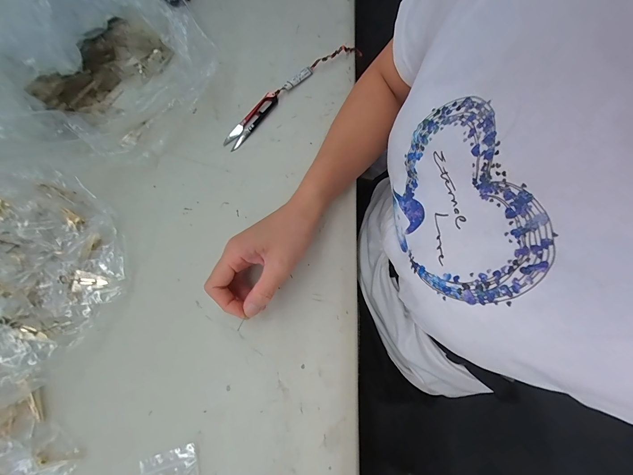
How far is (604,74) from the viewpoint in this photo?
0.439 feet

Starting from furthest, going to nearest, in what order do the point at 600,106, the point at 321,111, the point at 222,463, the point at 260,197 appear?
the point at 321,111
the point at 260,197
the point at 222,463
the point at 600,106

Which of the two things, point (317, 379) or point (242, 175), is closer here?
point (317, 379)

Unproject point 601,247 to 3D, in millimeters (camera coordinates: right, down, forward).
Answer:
(135, 5, 137)

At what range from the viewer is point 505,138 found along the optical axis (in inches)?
6.81

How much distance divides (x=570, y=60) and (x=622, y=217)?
83 millimetres

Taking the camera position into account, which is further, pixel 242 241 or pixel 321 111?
pixel 321 111

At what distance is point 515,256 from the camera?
0.17 metres

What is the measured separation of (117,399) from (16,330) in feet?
0.41

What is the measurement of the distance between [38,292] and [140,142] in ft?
0.66

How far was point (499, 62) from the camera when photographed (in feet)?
0.59

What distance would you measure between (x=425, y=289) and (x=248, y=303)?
163mm

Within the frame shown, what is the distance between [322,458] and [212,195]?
12.42 inches

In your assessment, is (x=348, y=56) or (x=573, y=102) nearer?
(x=573, y=102)

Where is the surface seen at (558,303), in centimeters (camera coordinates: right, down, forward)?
(12.5, 3.4, 14.9)

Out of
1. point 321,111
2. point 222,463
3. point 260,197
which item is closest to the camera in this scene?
point 222,463

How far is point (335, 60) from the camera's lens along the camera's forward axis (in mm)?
451

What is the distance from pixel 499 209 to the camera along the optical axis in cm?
18.2

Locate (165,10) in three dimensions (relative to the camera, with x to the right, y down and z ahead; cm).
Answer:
(-19.6, -29.4, 37.3)

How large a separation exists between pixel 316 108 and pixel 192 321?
1.088 ft

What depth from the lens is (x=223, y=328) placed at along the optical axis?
12.48 inches

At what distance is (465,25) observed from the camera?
0.21 meters

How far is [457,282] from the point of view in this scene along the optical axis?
195mm
